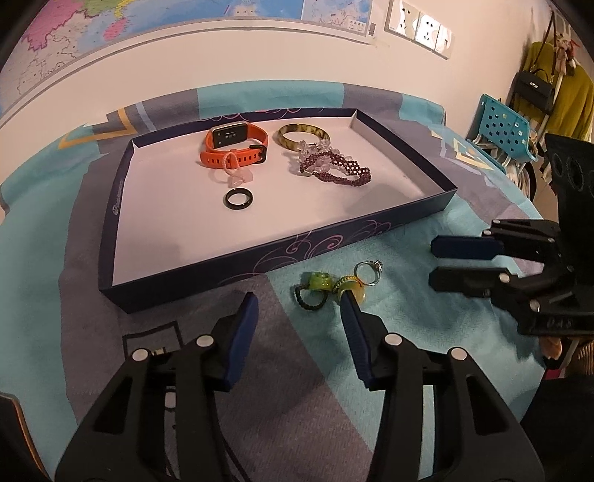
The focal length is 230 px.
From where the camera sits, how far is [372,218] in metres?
0.147

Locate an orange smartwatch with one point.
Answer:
(234, 146)

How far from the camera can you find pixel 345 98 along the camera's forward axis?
1.188 ft

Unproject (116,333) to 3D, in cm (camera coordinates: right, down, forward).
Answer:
(-11.3, 5.8, 9.8)

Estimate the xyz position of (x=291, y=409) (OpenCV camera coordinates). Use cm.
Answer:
(-0.4, 8.8, 9.3)

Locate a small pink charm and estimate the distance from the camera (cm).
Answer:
(238,177), 18.3 cm

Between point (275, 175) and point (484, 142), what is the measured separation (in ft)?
3.031

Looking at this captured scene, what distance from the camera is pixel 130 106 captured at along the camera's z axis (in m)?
0.217

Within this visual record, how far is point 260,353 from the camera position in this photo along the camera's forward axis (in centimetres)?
11.1

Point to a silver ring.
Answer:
(367, 273)

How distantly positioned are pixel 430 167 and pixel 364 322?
0.206 m

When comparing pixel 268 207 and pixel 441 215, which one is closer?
pixel 268 207

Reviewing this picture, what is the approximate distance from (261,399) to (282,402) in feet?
0.035

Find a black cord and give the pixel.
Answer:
[323,284]

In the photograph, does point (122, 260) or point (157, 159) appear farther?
point (157, 159)

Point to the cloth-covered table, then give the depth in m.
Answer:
[426,333], 0.127 m

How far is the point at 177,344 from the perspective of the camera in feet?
0.345

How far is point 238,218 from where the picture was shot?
0.544 feet

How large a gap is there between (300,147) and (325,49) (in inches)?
9.96

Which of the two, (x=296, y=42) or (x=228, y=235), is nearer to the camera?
(x=228, y=235)

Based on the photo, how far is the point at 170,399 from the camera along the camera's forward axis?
83mm

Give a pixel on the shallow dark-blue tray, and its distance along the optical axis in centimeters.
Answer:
(260,256), 12.3 centimeters

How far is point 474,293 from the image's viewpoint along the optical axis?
10.3cm
